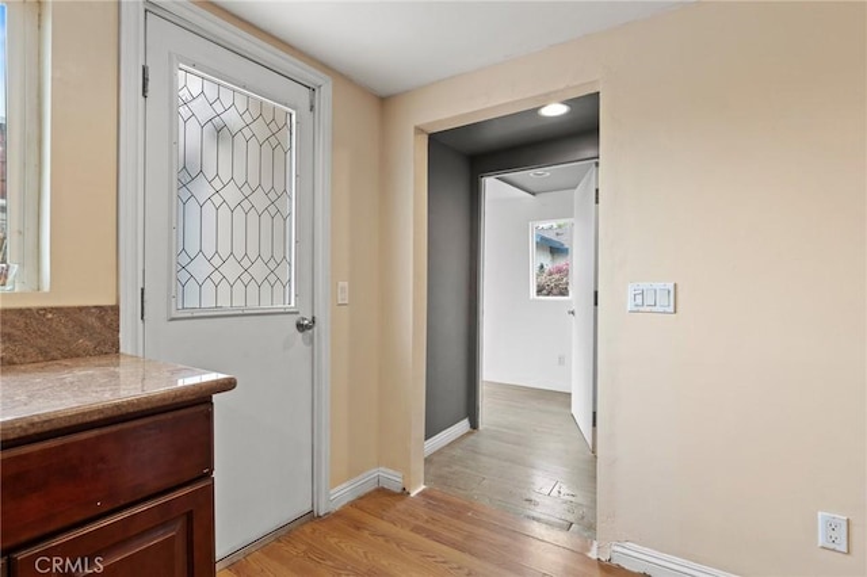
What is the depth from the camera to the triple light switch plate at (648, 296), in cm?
171.8
